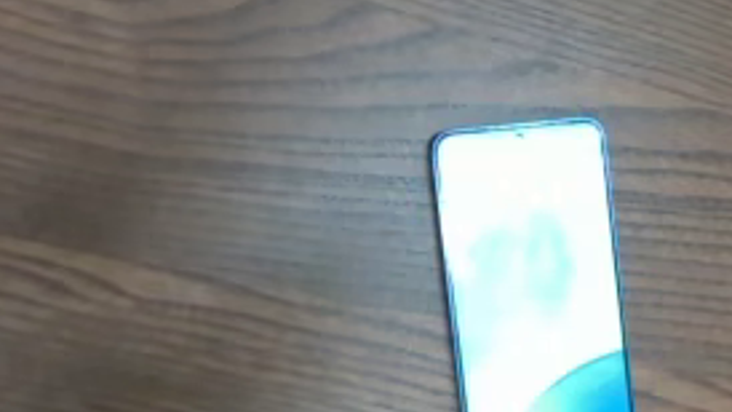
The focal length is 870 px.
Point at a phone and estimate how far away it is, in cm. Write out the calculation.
Pixel: (519, 172)
Endpoints: (450, 319), (617, 302)
Apparent size = √((617 − 450)² + (319 − 302)²) = 168 px
True size ≈ 7.3 cm
Distance from the camera = focal length × true size ÷ apparent size = 870 × 7.3 ÷ 168 = 37.8 cm
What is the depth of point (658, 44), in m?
0.39
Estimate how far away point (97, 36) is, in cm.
32.8
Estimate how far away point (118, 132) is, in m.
0.33
